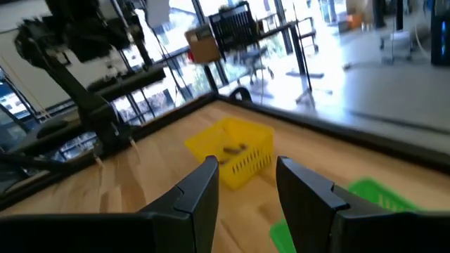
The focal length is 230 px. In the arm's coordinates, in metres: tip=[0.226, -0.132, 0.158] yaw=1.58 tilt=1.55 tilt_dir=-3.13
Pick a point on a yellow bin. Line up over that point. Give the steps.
Yellow bin: pixel (235, 134)
Where the gripper would land: below the image
Gap right in the image: about -0.040 m
Gap up in the image: about 0.341 m
Image right, in the arm's axes = (cos(yaw), sin(yaw)) = (cos(1.58), sin(1.58)) = (-0.009, 1.000)
Image up, in the arm's axes = (-sin(yaw), cos(yaw)) = (-1.000, -0.009)
Move = gap right * image right + gap up * image up = -0.040 * (-0.009, 1.000) + 0.341 * (-1.000, -0.009) = (-0.341, -0.043) m
Target = tip + move = (0.226, -0.132) + (-0.341, -0.043) = (-0.115, -0.175) m
Distance to move = sqrt((-0.341)^2 + (-0.043)^2) = 0.344 m
Lined up before moving (within 0.02 m)? 0.344 >= 0.02, so no
